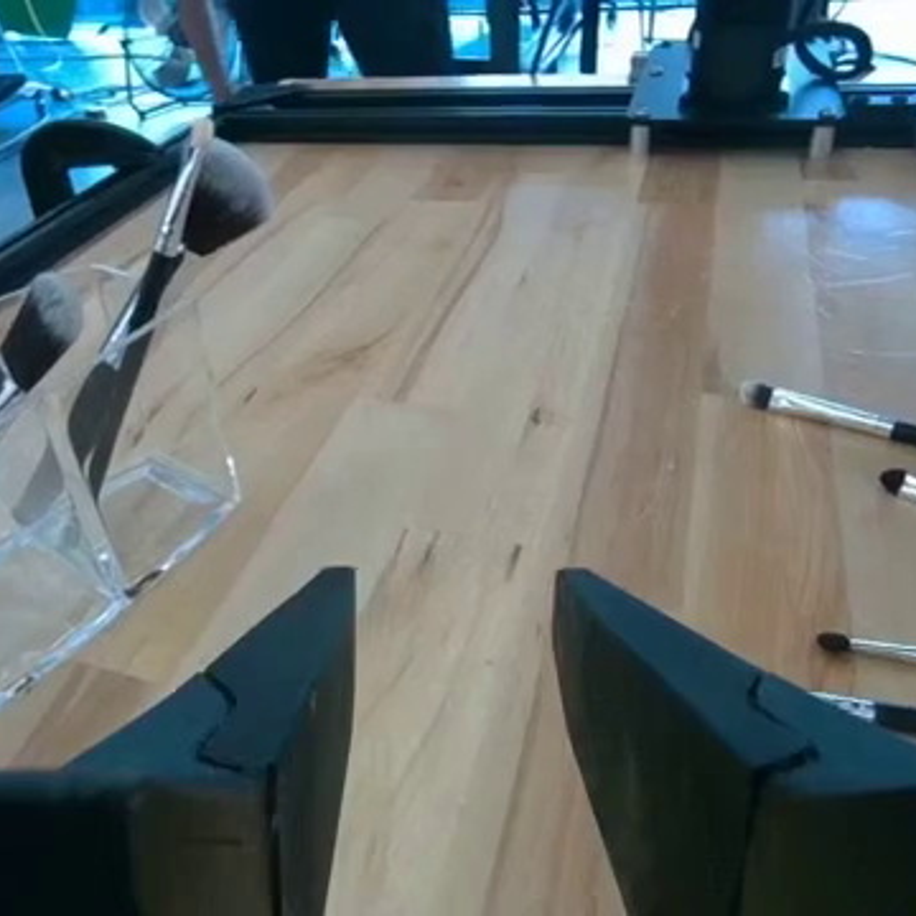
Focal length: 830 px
Question: Left or right: which direction should I push the makeup brush at (914,487) to widen its gap from the photo's centre line?
Answer: Right.

Question: Should a hand pushing the makeup brush at (914,487) toward the gripper rest on its left side, camera's view?
Answer: No.

